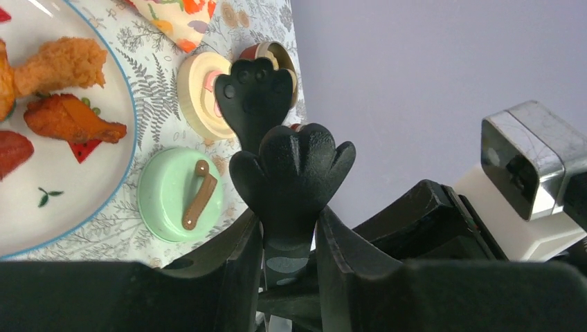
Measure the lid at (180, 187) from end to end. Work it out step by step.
Physical span ≈ 10.3 cm
Edges: (180, 147), (180, 242)
Apparent span = 242 - 147 = 95 px
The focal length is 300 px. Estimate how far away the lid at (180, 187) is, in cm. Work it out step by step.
Depth = focal length * physical span / apparent span = 300 * 10.3 / 95 = 32.5 cm
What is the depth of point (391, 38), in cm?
64.9
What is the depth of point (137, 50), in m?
0.31
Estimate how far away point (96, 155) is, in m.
0.26
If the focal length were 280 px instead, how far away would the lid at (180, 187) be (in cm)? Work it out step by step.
Depth = focal length * physical span / apparent span = 280 * 10.3 / 95 = 30.4 cm
